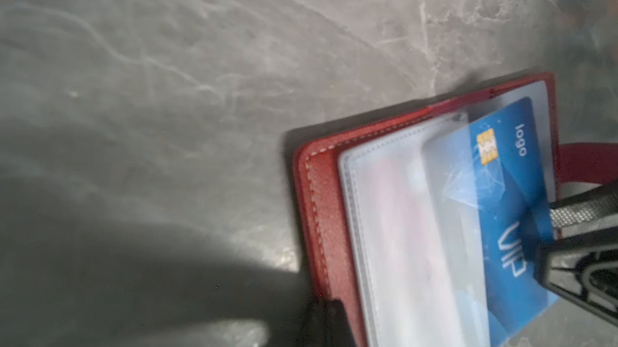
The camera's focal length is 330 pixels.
[request] Sideways distance, fingertips to the blue card @ [509, 190] in centimeters? A rough figure will do. Tell me briefly.
[reply] Best guess: 7 cm to the right.
[request] How far forward must the end effector still travel before its fingertips draw even with the blue card @ [509, 190] in centimeters? A rough figure will do. Tell me briefly.
[reply] 5 cm along the approach axis.
